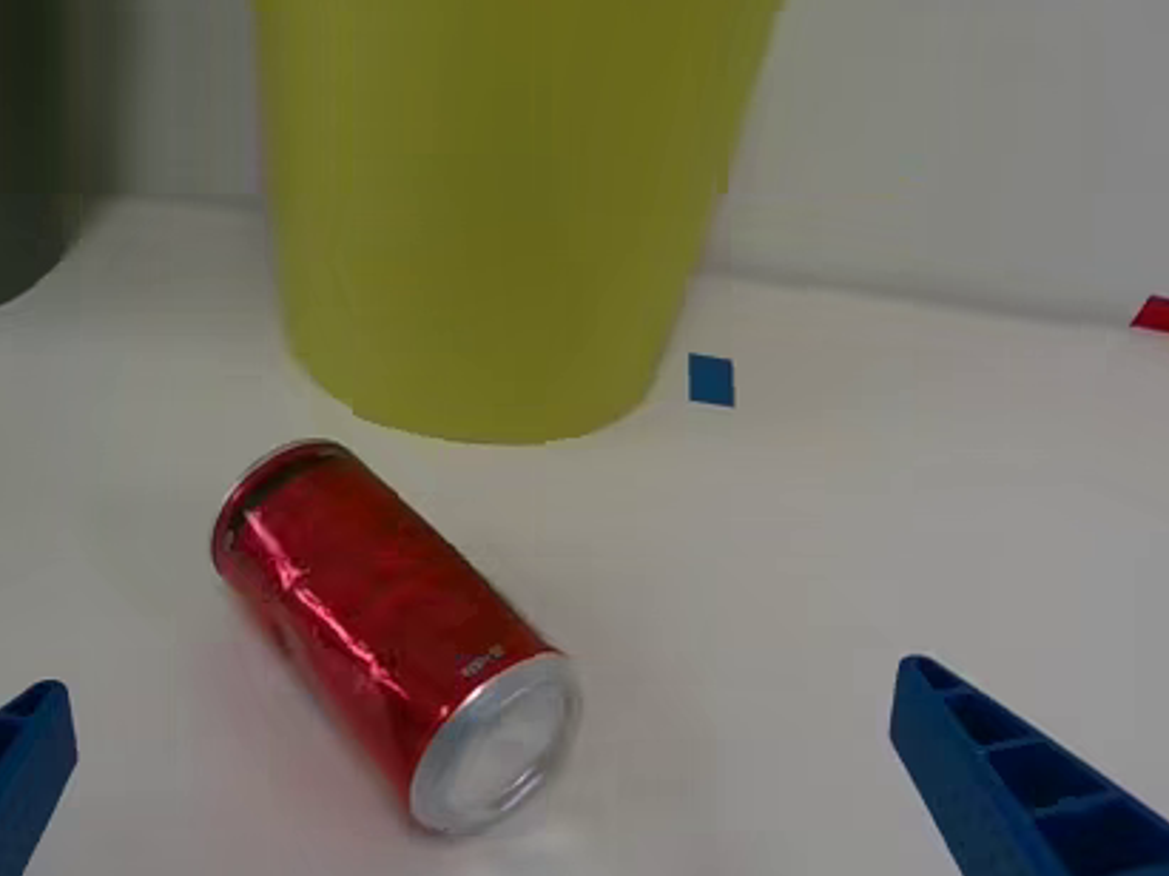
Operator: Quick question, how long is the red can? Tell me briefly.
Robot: About 4.4 inches, I think.
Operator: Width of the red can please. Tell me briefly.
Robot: Approximately 2.0 inches.
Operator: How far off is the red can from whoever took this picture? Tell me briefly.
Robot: About 10.4 inches from the camera.
